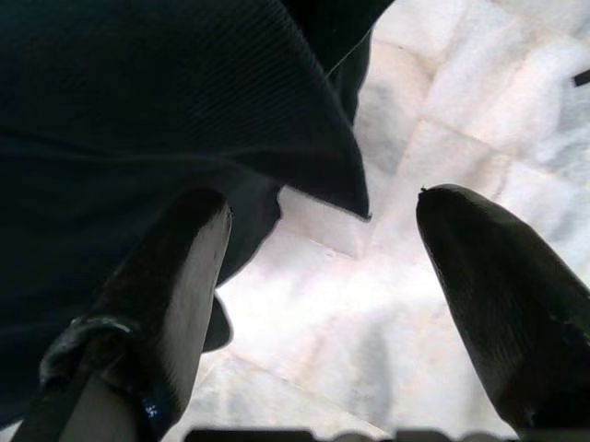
In this image, the spot at pixel (273, 389) is behind the spot at pixel (576, 295) by roughly 656 millimeters.
Along the camera's viewing axis, the spot at pixel (300, 367) is 718 millimeters out.
The distance from the camera to the spot at pixel (291, 377) is 718 millimeters.
The spot at pixel (441, 364) lies at roughly 719 millimeters from the camera.
